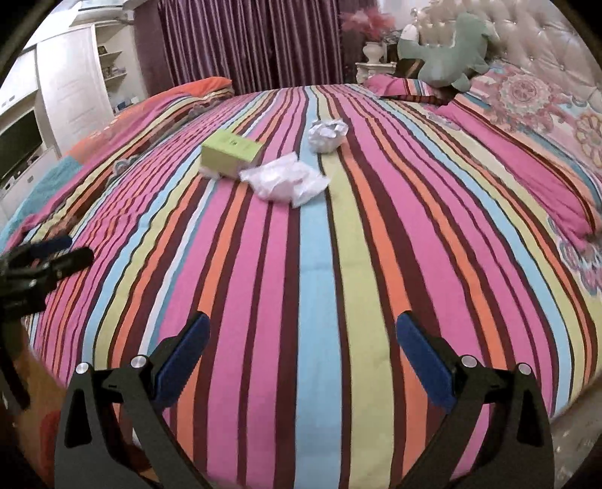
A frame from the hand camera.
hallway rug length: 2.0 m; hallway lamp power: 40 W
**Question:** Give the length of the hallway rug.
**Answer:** 2.0 m

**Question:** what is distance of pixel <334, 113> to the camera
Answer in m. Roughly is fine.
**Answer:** Looks like 0.60 m.

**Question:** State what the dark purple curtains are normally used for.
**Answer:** covering a window

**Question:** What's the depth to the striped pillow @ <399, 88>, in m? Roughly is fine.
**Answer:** 0.71 m or so.

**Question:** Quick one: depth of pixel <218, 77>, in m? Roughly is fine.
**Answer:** Somewhere near 1.11 m.

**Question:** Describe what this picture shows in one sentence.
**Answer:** A gripper's two fingers reach over a bed with a colourful striped cover, on which lie a small green box and two crumpled white pieces, with pillows and a plush toy near the tufted headboard.

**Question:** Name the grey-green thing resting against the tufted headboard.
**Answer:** a plush toy

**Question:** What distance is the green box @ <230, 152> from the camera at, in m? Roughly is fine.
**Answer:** It's roughly 0.31 m from the lens.

